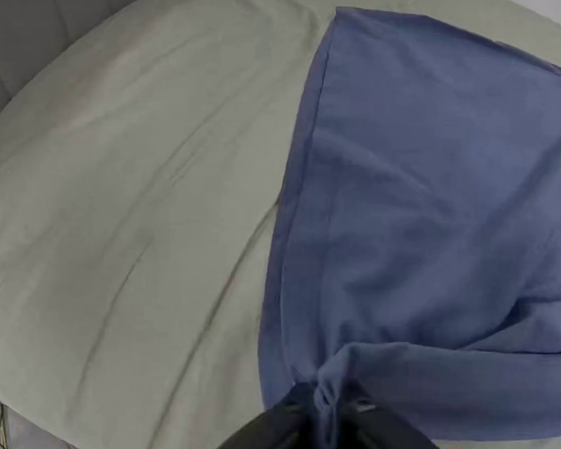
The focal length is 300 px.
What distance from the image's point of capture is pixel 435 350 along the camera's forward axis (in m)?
0.126

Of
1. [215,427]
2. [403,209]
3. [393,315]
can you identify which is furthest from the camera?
[403,209]

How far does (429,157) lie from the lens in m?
0.190

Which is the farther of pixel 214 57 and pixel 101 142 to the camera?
pixel 214 57

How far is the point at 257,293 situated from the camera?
148 millimetres

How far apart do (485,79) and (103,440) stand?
43.0 centimetres

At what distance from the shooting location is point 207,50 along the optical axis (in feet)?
0.985

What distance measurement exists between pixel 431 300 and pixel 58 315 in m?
0.211

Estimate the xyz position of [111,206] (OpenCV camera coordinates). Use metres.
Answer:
(-0.113, -0.015, 0.185)

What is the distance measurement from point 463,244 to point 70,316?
0.759 feet

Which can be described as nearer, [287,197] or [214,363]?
[214,363]

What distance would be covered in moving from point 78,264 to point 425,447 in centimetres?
19.7

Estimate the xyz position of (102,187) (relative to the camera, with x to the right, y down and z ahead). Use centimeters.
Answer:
(-12.7, -2.9, 19.6)

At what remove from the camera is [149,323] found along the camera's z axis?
0.458 ft

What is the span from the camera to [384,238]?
16.0 cm

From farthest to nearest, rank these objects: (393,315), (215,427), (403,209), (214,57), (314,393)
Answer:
(214,57)
(403,209)
(393,315)
(215,427)
(314,393)

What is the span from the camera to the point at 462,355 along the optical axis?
0.403 feet

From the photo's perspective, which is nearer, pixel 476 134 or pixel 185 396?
pixel 185 396

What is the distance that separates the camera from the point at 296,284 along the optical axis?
0.150 metres

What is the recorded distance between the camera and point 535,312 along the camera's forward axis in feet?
0.418

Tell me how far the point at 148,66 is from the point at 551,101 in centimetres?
45.9

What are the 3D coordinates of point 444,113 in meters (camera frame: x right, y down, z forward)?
(0.132, -0.097, 0.219)

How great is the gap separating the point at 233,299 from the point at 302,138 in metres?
0.119
